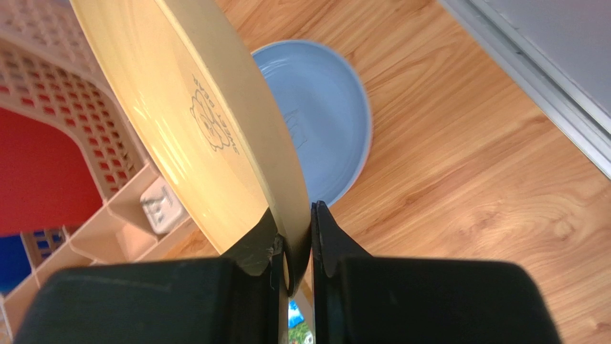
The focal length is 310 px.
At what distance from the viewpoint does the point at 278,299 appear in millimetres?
83

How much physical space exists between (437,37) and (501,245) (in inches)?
8.53

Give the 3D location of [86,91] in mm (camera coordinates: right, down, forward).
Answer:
(-321, -118, 455)

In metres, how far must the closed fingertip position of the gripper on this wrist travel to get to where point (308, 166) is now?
0.186

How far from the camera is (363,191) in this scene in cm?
33.8

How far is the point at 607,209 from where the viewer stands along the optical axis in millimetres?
261

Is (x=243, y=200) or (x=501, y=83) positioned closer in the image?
(x=243, y=200)

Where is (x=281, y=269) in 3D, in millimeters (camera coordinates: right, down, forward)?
(-6, 29, 90)

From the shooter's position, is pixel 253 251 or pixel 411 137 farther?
pixel 411 137

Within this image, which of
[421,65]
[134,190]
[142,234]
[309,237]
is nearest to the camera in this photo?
[309,237]

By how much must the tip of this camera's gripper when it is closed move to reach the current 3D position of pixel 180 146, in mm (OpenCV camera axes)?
(-78, -33, 49)

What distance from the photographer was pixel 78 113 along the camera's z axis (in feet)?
1.356

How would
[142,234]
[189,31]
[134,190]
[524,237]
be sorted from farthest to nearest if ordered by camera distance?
1. [142,234]
2. [134,190]
3. [524,237]
4. [189,31]

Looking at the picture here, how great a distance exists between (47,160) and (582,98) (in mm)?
570

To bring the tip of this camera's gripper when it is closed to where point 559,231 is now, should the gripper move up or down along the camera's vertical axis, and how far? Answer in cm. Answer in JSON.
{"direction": "down", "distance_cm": 3.6}

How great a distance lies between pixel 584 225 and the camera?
26.5 centimetres

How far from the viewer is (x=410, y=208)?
1.047 ft

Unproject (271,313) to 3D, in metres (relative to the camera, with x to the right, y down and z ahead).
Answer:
(-0.007, 0.033, 0.072)

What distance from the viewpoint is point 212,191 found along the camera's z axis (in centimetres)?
20.0

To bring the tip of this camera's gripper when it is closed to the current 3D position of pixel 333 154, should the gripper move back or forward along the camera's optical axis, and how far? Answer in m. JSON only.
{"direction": "forward", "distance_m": 0.172}

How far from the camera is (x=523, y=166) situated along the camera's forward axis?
0.284m

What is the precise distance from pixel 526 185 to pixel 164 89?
1.025 feet

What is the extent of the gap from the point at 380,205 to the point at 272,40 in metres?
0.245

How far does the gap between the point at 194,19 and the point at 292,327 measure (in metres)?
0.325

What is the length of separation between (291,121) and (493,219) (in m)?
0.226

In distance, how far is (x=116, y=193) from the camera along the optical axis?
35.5 centimetres

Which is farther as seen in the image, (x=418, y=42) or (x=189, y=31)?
(x=418, y=42)
